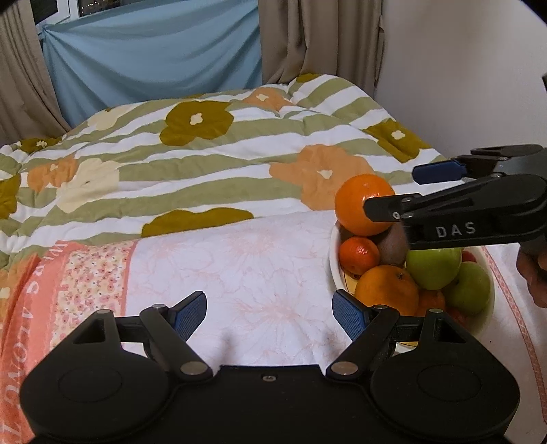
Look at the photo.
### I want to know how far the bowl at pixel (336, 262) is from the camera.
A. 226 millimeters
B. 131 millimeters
A

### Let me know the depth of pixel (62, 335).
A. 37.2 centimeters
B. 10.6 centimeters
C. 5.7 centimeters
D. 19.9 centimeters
D

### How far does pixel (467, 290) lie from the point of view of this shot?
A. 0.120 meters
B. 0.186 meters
B

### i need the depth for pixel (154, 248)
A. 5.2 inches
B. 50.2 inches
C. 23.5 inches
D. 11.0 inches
D

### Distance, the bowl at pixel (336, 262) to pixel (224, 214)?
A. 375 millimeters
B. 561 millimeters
A

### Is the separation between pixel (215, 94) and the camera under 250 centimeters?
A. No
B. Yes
B

